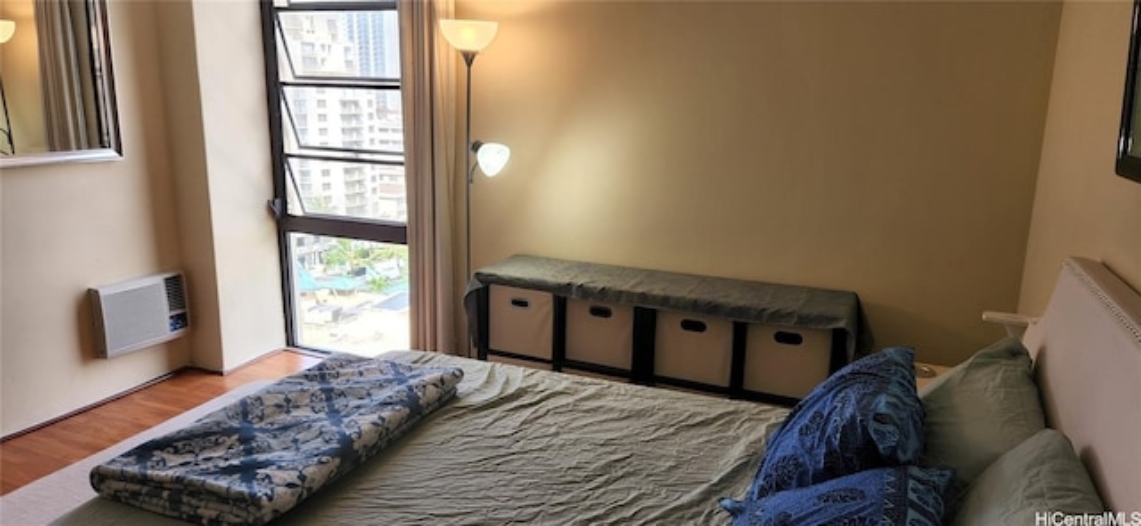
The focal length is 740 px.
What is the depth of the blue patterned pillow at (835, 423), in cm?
144.4
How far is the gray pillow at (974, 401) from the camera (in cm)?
155.8
